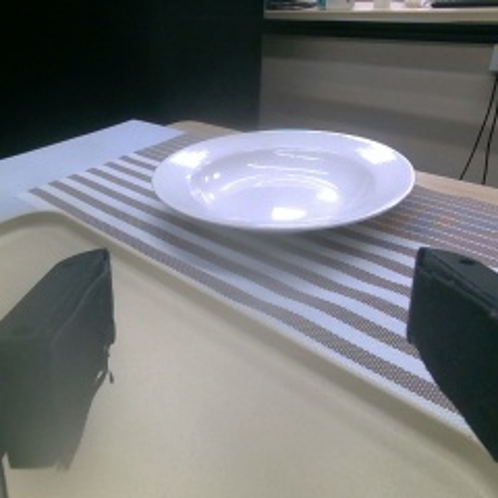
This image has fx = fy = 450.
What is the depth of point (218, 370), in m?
0.226
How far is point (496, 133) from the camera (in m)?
1.291
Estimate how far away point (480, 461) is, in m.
0.171
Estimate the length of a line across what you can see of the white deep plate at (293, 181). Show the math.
Actual size ~ 20.1 cm
Edges: (154, 180), (413, 180)
Size in pixels = 413 - 154 = 259 px
